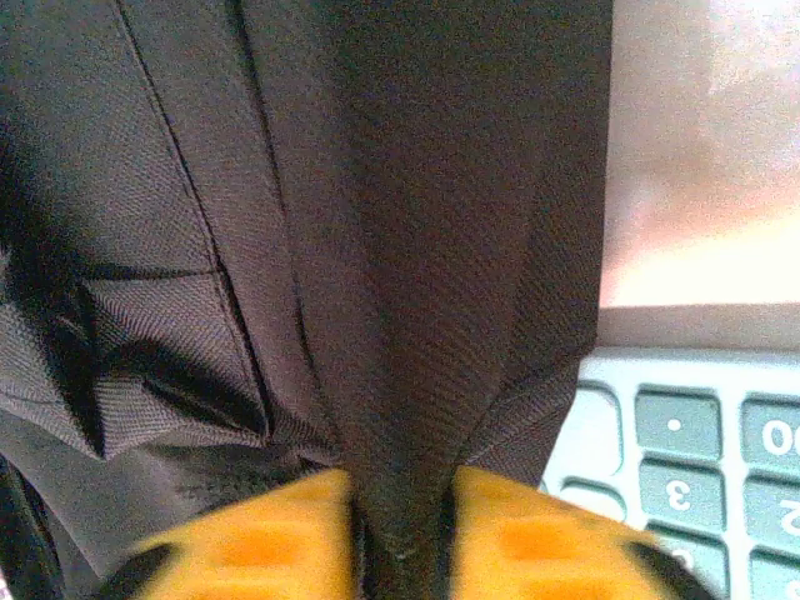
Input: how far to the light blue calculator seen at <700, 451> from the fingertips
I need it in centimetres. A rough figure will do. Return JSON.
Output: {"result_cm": 8}
